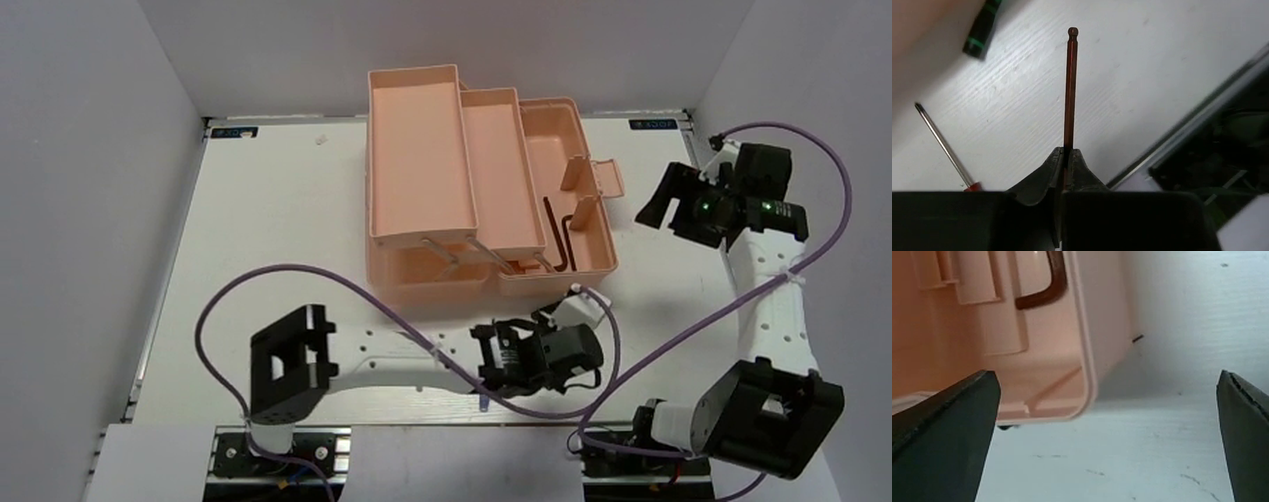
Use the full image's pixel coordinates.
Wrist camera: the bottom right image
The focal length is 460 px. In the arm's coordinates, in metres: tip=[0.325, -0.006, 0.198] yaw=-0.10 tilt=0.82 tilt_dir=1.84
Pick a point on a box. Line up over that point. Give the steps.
Box: at (1091, 277)
Where the gripper would land: (1213, 320)
Error right in the image: about -0.052 m
Error up in the image: about 0.031 m
Image right, in the arm's axes = (cos(yaw), sin(yaw)) = (cos(-0.10), sin(-0.10)) = (0.995, -0.100)
Image up, in the arm's axes = (-sin(yaw), cos(yaw)) = (0.100, 0.995)
Move = error right * image right + error up * image up = -0.052 * (0.995, -0.100) + 0.031 * (0.100, 0.995) = (-0.049, 0.036) m
Goal = tip + move = (0.325, -0.006) + (-0.049, 0.036) = (0.276, 0.030) m
Length of the move = sqrt((-0.049)^2 + 0.036^2) = 0.061 m
Lined up before moving (within 0.02 m)? 0.061 >= 0.02, so no
